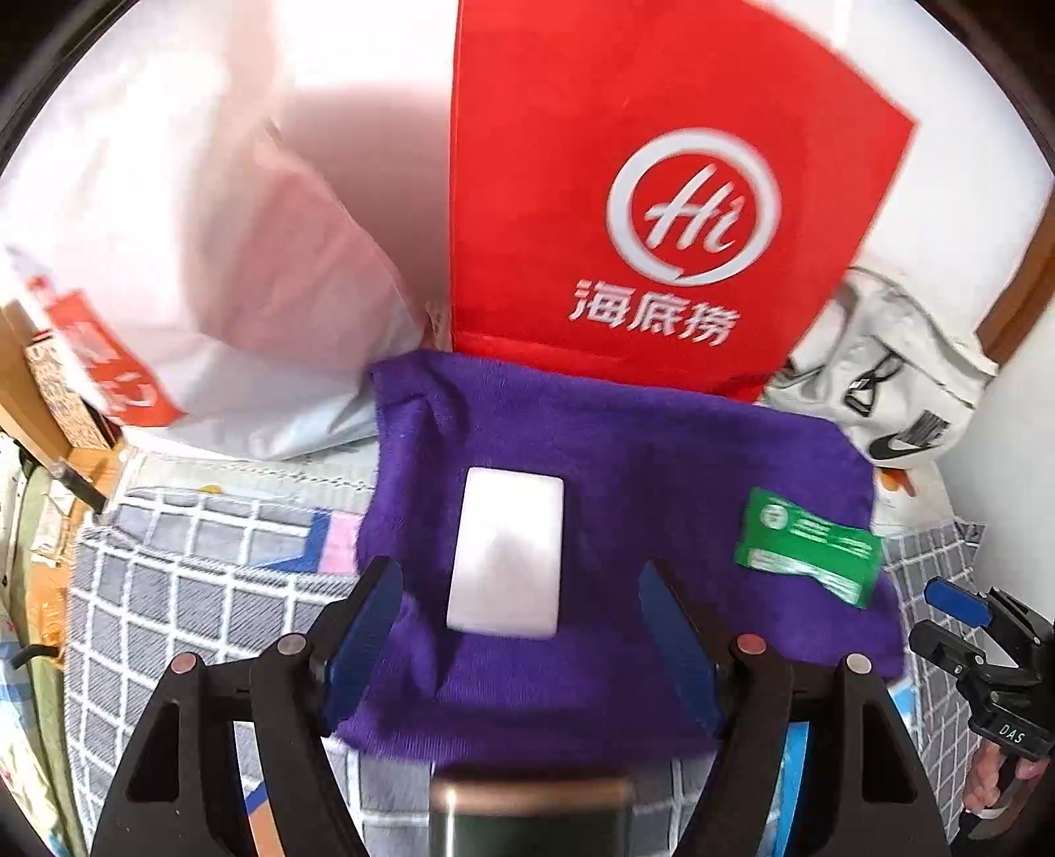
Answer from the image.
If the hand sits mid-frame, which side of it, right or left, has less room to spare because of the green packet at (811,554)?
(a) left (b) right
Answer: (b)
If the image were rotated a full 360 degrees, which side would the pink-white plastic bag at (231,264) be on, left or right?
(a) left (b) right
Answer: (a)
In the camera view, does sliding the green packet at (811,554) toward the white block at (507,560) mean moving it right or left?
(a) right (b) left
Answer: (b)
